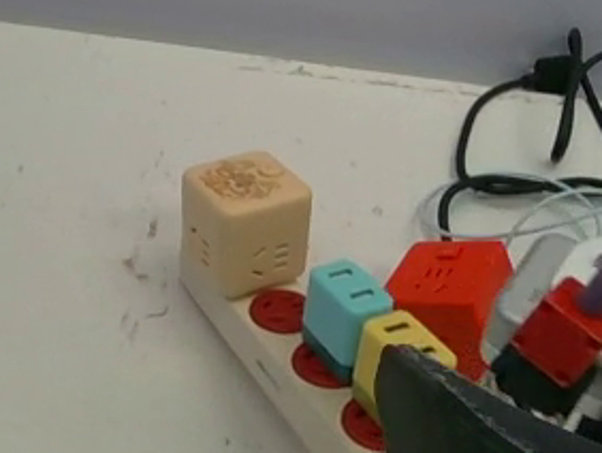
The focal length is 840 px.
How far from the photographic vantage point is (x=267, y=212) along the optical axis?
44.4cm

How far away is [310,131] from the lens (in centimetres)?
63.6

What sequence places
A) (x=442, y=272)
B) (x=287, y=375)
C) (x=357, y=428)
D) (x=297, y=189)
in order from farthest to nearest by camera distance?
(x=442, y=272), (x=297, y=189), (x=287, y=375), (x=357, y=428)

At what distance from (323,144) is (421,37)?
0.16 meters

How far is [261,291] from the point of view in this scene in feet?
1.54

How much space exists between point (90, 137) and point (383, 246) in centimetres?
21.7

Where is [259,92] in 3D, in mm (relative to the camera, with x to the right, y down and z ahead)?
(-33, -104, 651)

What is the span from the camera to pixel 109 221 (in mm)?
534

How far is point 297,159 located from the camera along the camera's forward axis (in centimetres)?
61.3

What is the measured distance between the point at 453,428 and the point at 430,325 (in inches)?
14.34

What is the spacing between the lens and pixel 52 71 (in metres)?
0.61

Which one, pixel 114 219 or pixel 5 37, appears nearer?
pixel 114 219

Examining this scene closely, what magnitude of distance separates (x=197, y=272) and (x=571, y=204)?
12.18 inches

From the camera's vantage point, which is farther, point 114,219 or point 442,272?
point 114,219

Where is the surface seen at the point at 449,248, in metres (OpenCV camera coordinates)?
(0.084, 0.013, 0.500)

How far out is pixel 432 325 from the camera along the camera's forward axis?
0.47 metres

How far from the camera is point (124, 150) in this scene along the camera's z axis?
0.58 m

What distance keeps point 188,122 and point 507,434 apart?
52.7 cm

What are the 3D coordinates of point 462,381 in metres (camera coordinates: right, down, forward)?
(0.023, 0.023, 0.127)

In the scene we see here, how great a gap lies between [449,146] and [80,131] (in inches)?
11.07

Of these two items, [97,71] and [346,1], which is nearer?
[97,71]

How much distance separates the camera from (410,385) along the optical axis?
0.14 meters

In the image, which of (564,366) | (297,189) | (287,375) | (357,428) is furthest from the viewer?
(297,189)
